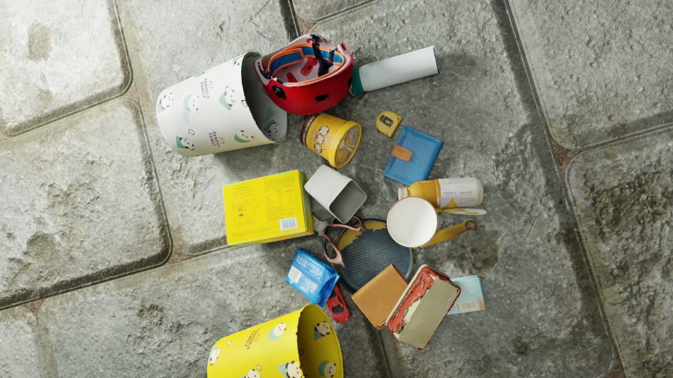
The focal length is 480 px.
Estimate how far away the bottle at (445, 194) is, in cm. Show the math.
Opposite edges: (397, 193), (483, 192)
Actual size across the view ~ 19.8 cm
Size in pixels = sqrt((483 - 397)**2 + (193 - 192)**2) = 86 px
Distance = focal length * actual size / size in pixels = 480 * 19.8 / 86 = 110.5 cm
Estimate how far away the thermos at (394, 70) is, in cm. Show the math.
Opposite edges: (352, 81), (436, 59)
Actual size across the view ~ 20.9 cm
Size in pixels = sqrt((436 - 352)**2 + (81 - 59)**2) = 87 px
Distance = focal length * actual size / size in pixels = 480 * 20.9 / 87 = 115.3 cm
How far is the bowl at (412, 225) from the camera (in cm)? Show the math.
Opposite edges: (386, 222), (438, 222)
Actual size across the view ~ 11.6 cm
Size in pixels = 438 - 386 = 52 px
Distance = focal length * actual size / size in pixels = 480 * 11.6 / 52 = 107.1 cm
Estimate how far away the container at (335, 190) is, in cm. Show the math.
Opposite edges: (314, 173), (357, 210)
Actual size across the view ~ 13.7 cm
Size in pixels = sqrt((357 - 314)**2 + (210 - 173)**2) = 57 px
Distance = focal length * actual size / size in pixels = 480 * 13.7 / 57 = 115.4 cm
